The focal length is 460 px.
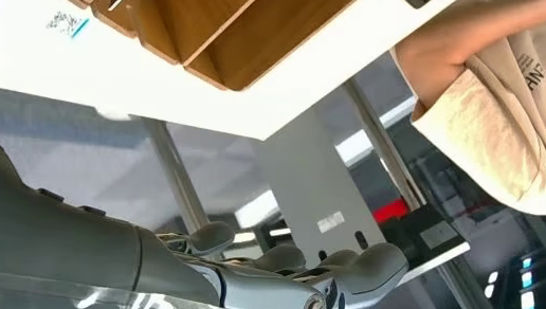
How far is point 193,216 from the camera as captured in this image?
4.746ft

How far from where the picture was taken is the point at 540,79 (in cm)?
64.8

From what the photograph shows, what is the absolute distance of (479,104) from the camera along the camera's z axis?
0.637 m

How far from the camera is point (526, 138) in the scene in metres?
0.623

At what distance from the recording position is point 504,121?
63.2cm
